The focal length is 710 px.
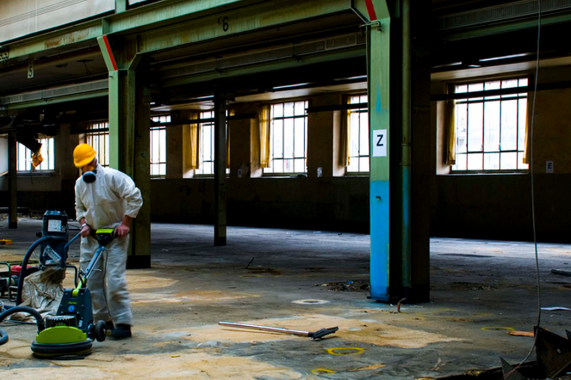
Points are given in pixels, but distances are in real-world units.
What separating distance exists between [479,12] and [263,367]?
17.6 feet

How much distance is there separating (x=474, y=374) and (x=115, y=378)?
8.54ft

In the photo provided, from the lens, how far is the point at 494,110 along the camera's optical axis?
20.5 m

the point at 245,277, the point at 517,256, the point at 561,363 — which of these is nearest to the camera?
the point at 561,363

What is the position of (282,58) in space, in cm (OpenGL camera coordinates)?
(-6, 226, -1217)

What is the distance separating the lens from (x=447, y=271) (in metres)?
12.1

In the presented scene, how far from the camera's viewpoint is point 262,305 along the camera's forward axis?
27.9 ft

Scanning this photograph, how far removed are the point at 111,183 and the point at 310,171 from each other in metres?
17.7

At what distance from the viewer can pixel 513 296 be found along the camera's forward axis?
368 inches

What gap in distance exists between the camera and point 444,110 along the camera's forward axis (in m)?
21.1

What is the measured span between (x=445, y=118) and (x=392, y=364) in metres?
16.4

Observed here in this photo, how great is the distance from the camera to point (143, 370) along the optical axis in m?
5.29

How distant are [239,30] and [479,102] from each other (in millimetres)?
12032

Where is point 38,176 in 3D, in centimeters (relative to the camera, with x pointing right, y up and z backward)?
(-1190, 66, -3344)

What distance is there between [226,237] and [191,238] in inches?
41.6

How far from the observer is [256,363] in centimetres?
554

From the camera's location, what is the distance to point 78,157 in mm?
6384

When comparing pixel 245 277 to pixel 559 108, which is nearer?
pixel 245 277

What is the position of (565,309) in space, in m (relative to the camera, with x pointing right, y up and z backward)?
(3.23, -1.39, -8.39)

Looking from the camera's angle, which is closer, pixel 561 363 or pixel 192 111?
pixel 561 363

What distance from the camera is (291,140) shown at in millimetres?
24920

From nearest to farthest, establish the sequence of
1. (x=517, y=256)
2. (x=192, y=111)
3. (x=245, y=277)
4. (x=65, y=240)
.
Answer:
(x=65, y=240), (x=245, y=277), (x=517, y=256), (x=192, y=111)
